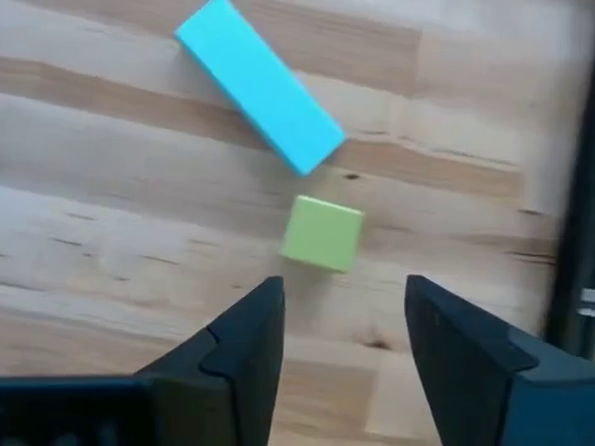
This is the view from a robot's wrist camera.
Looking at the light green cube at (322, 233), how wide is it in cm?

The true width of the light green cube at (322, 233) is 3.3 cm.

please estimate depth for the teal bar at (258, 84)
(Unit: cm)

Measured from the camera, the teal bar at (258, 84) is 19.3 cm away.

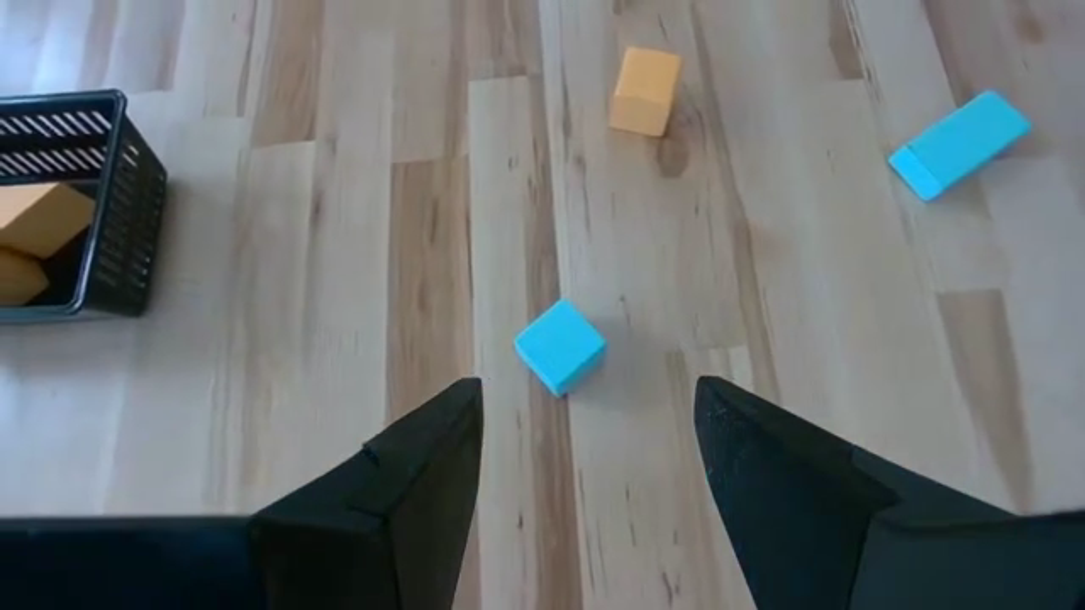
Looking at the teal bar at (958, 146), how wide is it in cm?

The true width of the teal bar at (958, 146) is 3.0 cm.

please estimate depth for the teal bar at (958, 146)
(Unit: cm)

Measured from the camera, the teal bar at (958, 146) is 27.0 cm away.

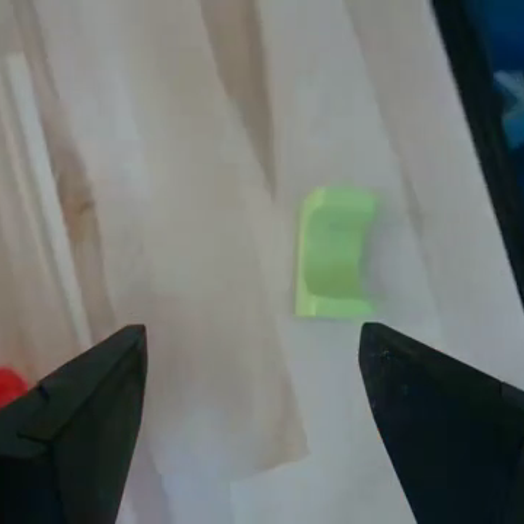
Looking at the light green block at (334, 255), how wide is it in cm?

The true width of the light green block at (334, 255) is 3.5 cm.

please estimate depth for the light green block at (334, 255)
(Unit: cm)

Measured from the camera, the light green block at (334, 255) is 24.3 cm away.

